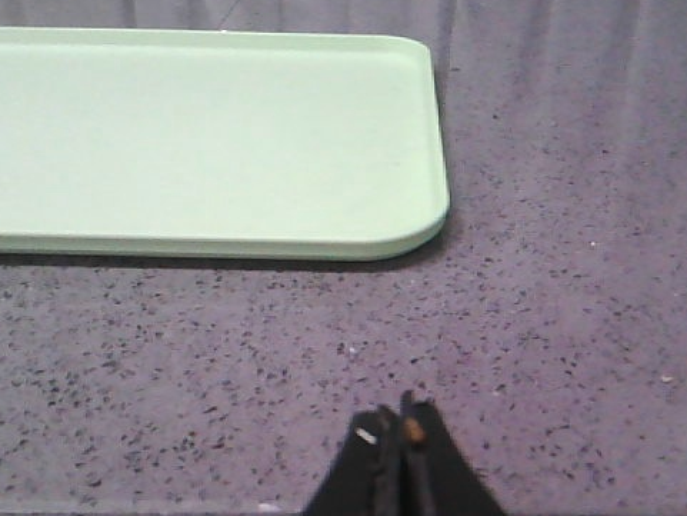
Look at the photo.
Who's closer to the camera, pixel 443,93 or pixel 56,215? Looks like pixel 56,215.
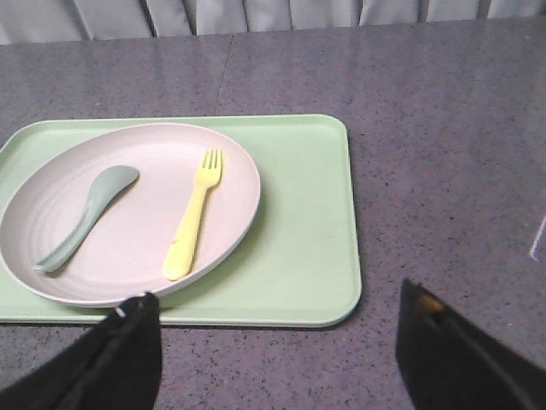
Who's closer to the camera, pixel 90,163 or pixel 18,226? Looks like pixel 18,226.
